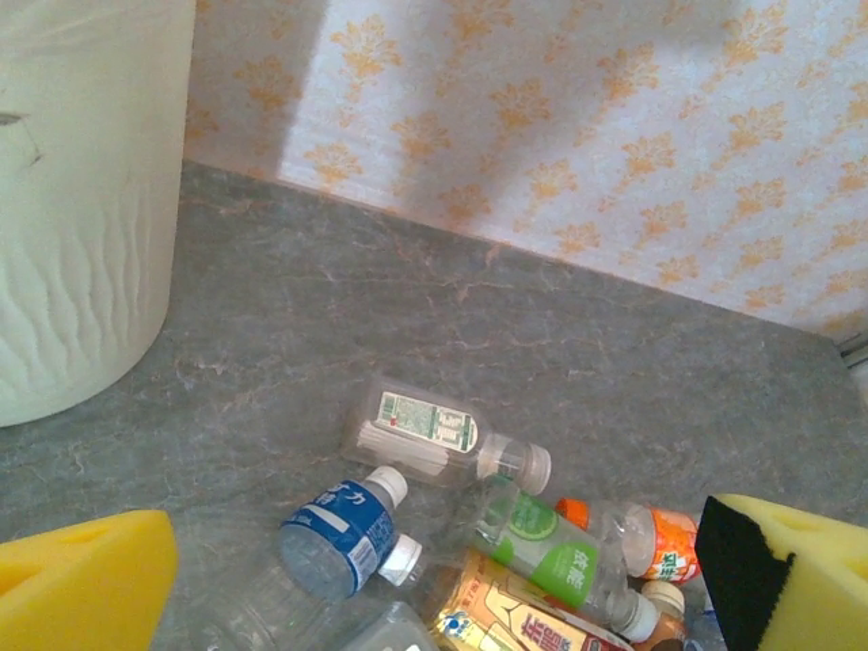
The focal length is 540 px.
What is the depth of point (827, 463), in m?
0.618
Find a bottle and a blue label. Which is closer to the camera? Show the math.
Bottle: at (408, 427), depth ≈ 38.3 cm
Blue label: at (347, 516), depth ≈ 33.3 cm
Depths: 33.3 < 38.3
Closer: blue label
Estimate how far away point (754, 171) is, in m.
0.531
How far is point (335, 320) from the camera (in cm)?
47.9
